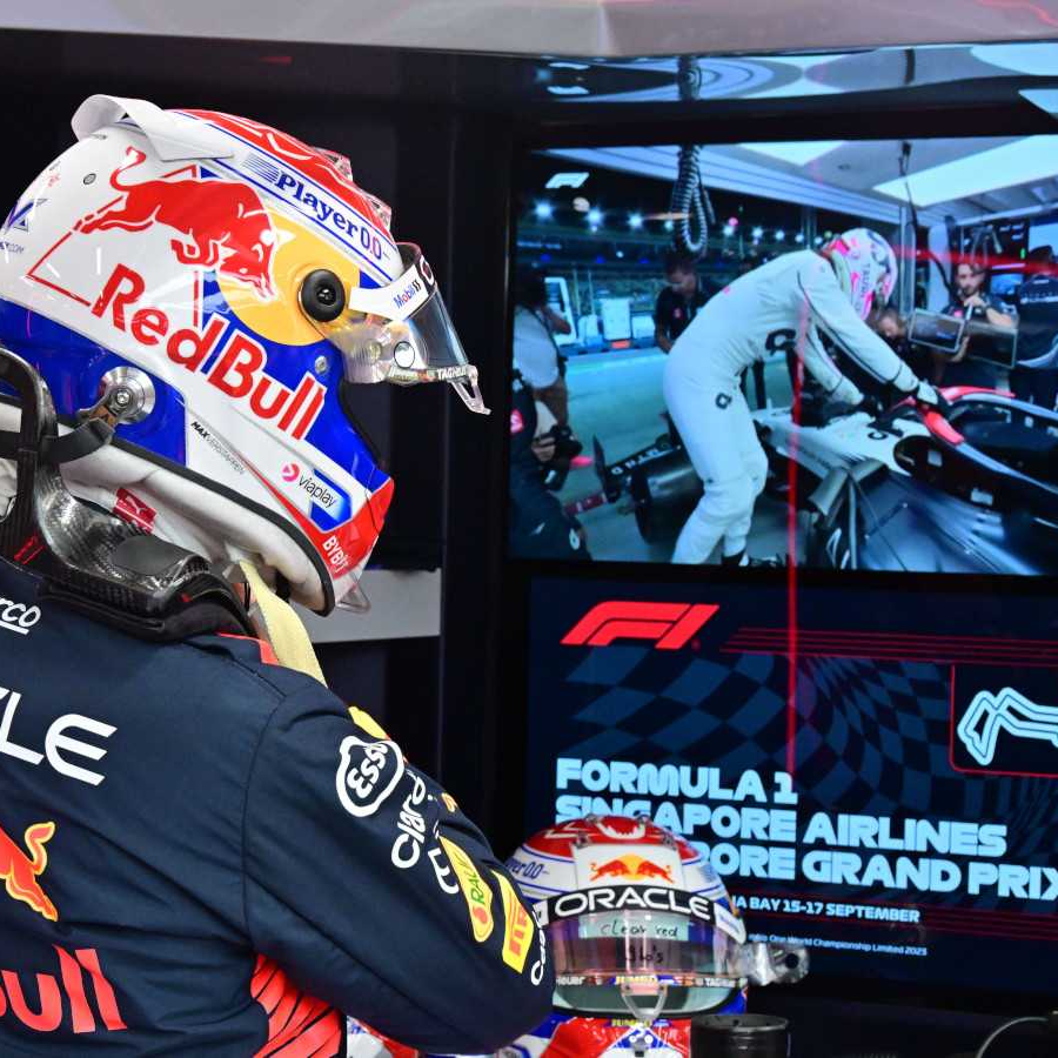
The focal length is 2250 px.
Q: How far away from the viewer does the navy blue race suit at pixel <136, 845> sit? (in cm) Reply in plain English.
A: The navy blue race suit at pixel <136, 845> has a depth from the camera of 120.0 cm.
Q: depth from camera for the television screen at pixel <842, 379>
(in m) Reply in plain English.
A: The camera is separated from the television screen at pixel <842, 379> by 1.853 m.
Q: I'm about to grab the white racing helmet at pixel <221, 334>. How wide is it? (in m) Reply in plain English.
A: Measured across, the white racing helmet at pixel <221, 334> comes to 0.243 m.
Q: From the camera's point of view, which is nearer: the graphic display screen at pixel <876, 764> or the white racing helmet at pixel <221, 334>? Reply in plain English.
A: When the graphic display screen at pixel <876, 764> and the white racing helmet at pixel <221, 334> are compared by distance to the camera, the closer is the white racing helmet.
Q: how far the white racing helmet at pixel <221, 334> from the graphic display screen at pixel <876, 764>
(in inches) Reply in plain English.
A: The graphic display screen at pixel <876, 764> lies at a distance from the white racing helmet at pixel <221, 334> of about 31.2 in.
